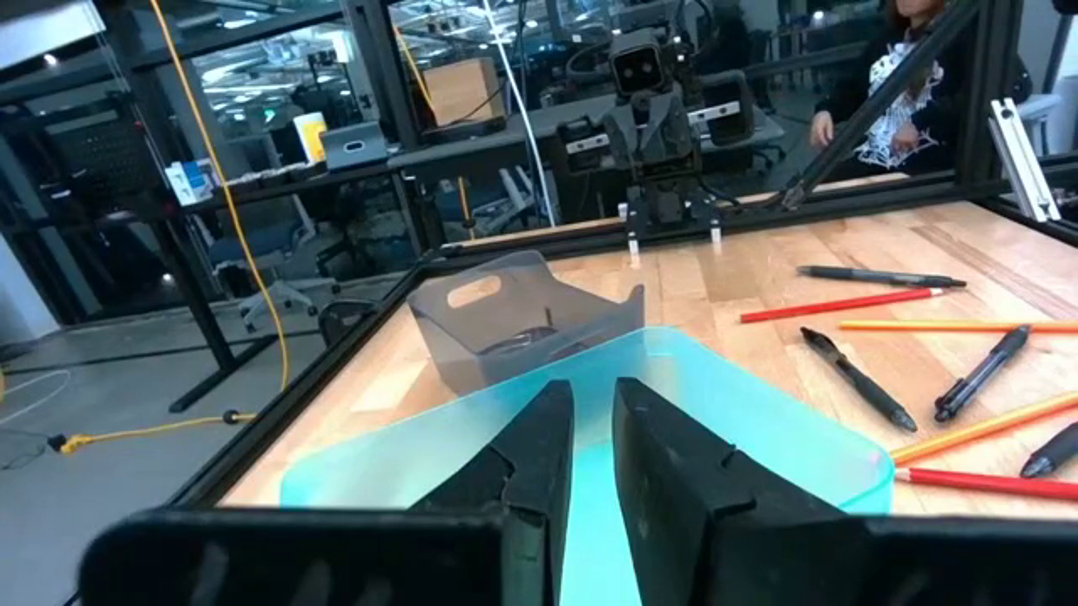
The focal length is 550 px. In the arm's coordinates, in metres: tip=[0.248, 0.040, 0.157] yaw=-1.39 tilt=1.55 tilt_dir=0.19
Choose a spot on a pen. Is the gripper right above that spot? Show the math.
Pen: pixel (821, 344)
Where the gripper would land: below the picture
Offset right in the picture ≈ 0.176 m
Offset up in the picture ≈ 0.291 m
Picture right, in the arm's axes = (cos(yaw), sin(yaw)) = (cos(-1.39), sin(-1.39)) = (0.180, -0.984)
Picture up, in the arm's axes = (-sin(yaw), cos(yaw)) = (0.984, 0.180)
Move = offset right × picture right + offset up × picture up = 0.176 × (0.180, -0.984) + 0.291 × (0.984, 0.180) = (0.318, -0.121) m
New position = tip + move = (0.248, 0.040) + (0.318, -0.121) = (0.566, -0.081) m
Distance to move = √(0.318² + (-0.121)²) = 0.340 m
Lined up (within 0.02 m)? 0.340 ≥ 0.02, so no
